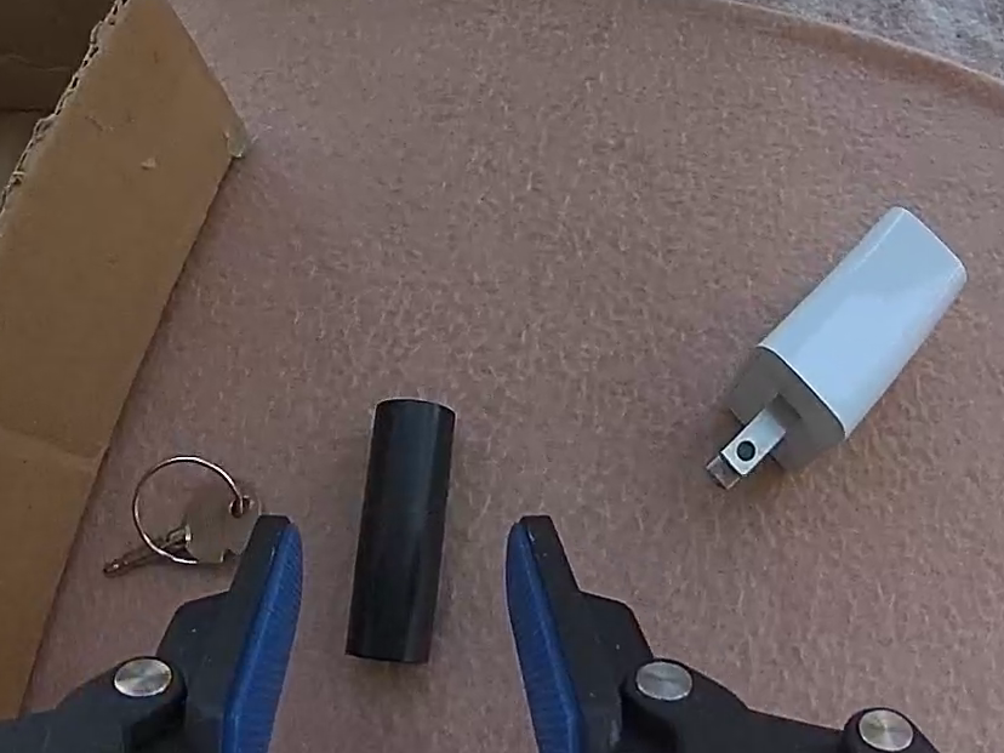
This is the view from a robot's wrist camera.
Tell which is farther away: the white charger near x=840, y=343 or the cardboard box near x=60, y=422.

cardboard box

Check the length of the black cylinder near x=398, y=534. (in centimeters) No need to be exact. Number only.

5

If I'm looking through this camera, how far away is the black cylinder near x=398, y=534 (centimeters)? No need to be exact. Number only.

14

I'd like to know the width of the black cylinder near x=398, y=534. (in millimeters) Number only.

16

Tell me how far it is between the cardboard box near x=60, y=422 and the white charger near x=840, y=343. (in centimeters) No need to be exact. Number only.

15

